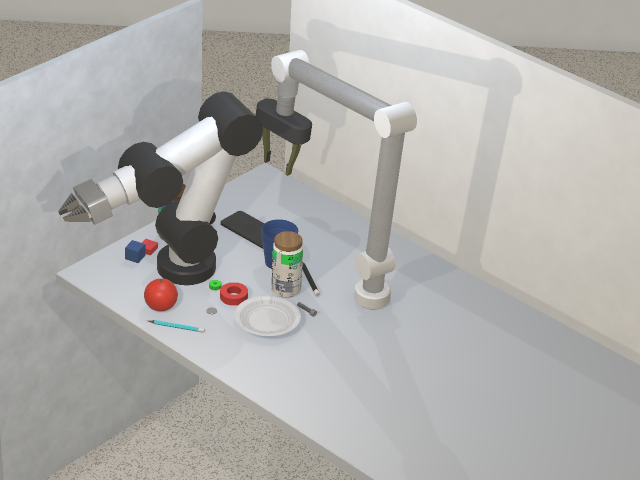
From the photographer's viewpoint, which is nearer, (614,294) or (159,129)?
(614,294)

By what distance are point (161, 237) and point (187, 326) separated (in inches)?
9.82

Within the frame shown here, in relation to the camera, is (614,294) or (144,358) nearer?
(614,294)

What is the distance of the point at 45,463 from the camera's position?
14.991 feet

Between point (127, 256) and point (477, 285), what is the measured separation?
2.613 feet

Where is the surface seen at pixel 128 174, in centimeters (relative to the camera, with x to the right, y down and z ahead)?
(-40.5, -13.9, 368.2)

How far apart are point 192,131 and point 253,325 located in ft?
1.442

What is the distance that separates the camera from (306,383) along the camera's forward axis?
11.897ft

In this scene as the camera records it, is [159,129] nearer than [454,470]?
No

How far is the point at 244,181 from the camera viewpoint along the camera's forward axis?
13.939ft

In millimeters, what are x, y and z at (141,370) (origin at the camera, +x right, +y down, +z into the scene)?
(-484, 354, 4716)

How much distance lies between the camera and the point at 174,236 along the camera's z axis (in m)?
3.827

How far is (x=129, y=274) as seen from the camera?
391.2 cm

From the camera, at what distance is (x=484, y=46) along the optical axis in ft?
12.409

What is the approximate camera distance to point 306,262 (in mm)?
3982

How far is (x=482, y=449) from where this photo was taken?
348.2 centimetres

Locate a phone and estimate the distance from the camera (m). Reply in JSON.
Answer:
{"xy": [244, 227], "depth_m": 4.071}

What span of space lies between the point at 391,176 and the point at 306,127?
38.9cm
